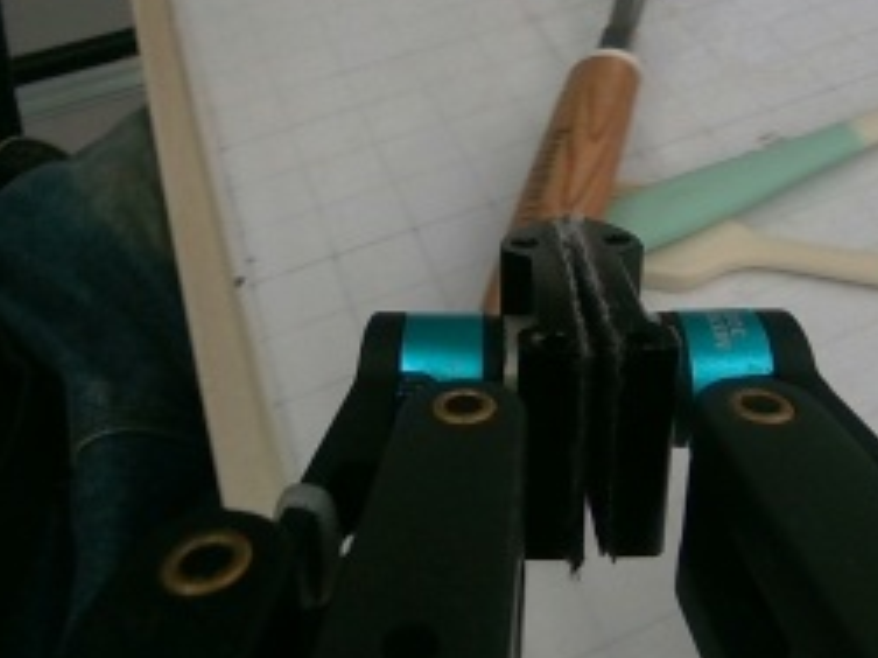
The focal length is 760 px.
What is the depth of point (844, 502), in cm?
5.9
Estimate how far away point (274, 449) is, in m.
0.178
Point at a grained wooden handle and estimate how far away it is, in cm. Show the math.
Position in the image: (571, 176)
Edges: (547, 131), (616, 157)
Size in pixels = sqrt((616 - 547)^2 + (157 - 131)^2) = 74 px
True size ≈ 1.8 cm
Distance from the camera = focal length * true size / size in pixels = 760 * 1.8 / 74 = 18.5 cm
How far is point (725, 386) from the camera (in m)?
0.074
